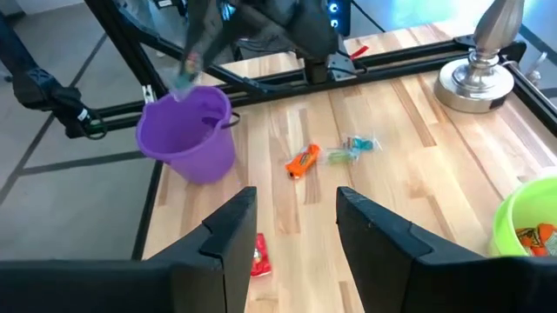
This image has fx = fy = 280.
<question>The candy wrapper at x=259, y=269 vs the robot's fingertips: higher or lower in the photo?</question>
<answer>The candy wrapper at x=259, y=269 is lower in the photo.</answer>
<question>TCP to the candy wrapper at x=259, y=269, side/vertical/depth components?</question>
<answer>Go 0.037 m to the left, 0.251 m down and 0.237 m forward.</answer>
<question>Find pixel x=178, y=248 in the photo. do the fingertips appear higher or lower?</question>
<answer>In the photo, the fingertips appear higher than pixel x=178, y=248.</answer>
